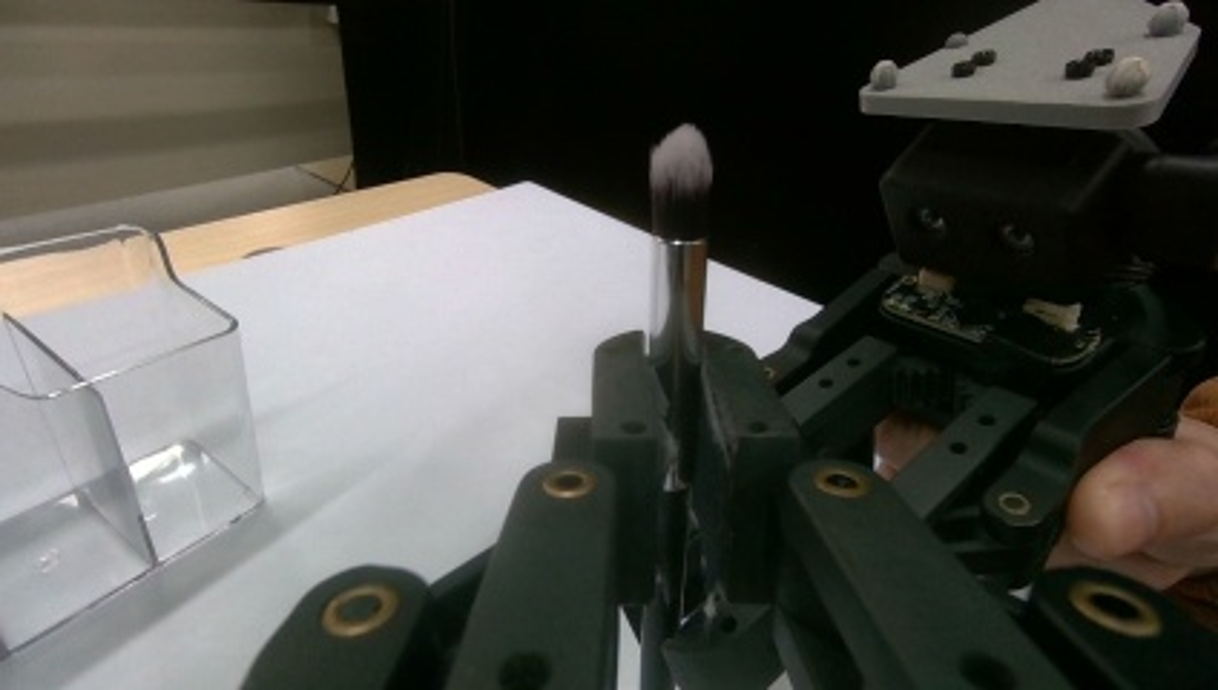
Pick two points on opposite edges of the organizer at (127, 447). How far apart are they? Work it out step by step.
Real span ≈ 12.2 cm
Edges: (132, 228), (132, 582)
Span in the image = 582 - 228 = 354 px
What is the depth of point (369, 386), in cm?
32.2
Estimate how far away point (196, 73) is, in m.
1.335
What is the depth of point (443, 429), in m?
0.306
